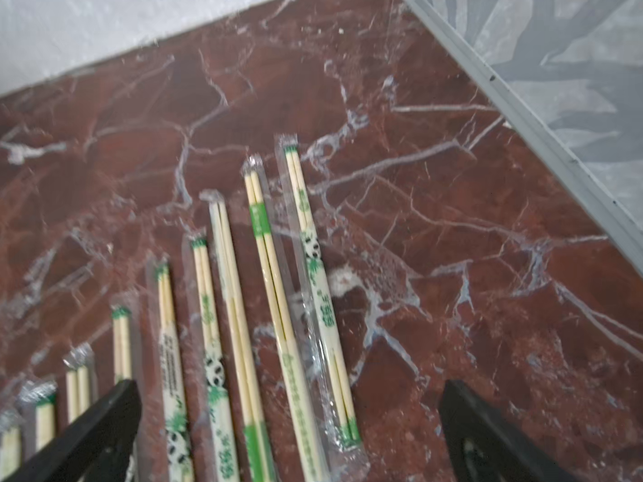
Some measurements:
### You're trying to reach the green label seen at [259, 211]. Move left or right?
Left

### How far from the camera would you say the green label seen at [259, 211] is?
24.1 cm

